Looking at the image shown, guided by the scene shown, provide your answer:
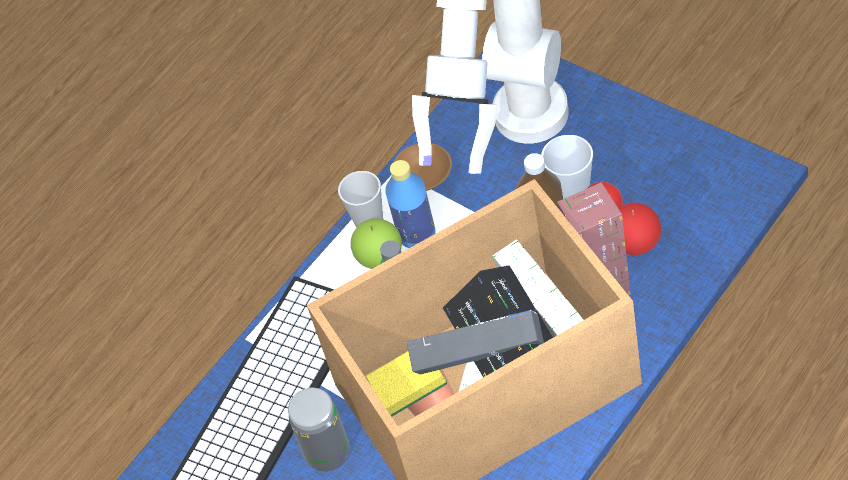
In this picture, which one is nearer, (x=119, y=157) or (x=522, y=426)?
(x=522, y=426)

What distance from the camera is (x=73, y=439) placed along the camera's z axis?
381.9 cm

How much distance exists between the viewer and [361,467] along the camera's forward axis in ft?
9.065

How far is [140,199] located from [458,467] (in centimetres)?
168.3

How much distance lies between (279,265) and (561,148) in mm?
1167

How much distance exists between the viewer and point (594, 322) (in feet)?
8.487

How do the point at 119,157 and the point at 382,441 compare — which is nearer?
the point at 382,441

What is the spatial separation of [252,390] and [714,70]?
65.76 inches

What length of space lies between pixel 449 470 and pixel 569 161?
0.590 meters

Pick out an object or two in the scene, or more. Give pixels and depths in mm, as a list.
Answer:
- cup (569, 162): 2994 mm

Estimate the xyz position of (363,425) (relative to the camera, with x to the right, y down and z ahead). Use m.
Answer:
(-0.089, 0.273, 2.781)

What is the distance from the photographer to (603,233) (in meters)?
2.720

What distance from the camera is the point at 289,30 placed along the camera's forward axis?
172.65 inches

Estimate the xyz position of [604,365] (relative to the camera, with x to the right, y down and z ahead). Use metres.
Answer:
(0.256, 0.178, 2.681)

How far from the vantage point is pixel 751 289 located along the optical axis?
149.04 inches

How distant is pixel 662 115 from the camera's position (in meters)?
3.059

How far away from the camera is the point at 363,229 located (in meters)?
2.924
